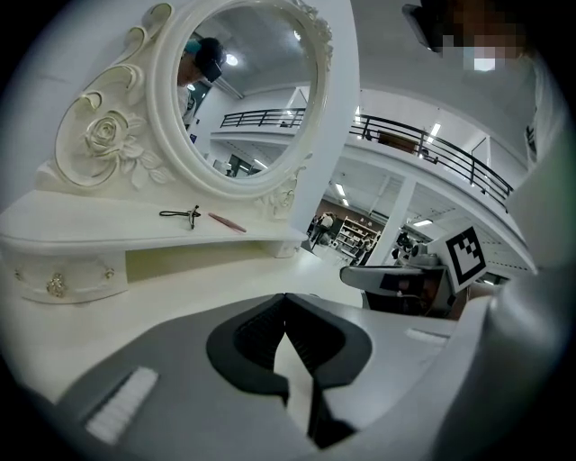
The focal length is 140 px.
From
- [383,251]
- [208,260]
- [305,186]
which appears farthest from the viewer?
[383,251]

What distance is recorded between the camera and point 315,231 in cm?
443.2

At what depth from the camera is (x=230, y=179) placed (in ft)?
0.965

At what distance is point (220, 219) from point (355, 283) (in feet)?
0.895

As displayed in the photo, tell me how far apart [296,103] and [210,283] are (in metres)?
4.695

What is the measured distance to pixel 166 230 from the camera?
14.7cm

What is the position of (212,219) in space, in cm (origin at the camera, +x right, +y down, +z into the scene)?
(-15.5, -2.0, 27.0)

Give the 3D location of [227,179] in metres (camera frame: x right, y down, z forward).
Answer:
(-0.131, -0.111, 0.285)

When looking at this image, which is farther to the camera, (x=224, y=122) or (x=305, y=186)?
(x=224, y=122)

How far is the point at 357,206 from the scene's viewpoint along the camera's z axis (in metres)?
4.597

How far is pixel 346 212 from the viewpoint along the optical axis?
483.9cm

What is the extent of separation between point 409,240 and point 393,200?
6.537 ft

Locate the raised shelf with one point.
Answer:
[108,224]

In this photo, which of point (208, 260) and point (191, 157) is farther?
point (208, 260)

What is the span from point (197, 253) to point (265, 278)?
17.1 centimetres

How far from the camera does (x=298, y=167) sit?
493mm

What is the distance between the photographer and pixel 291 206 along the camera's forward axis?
575 mm

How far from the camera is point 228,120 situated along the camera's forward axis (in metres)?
3.632

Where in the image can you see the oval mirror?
[243,89]
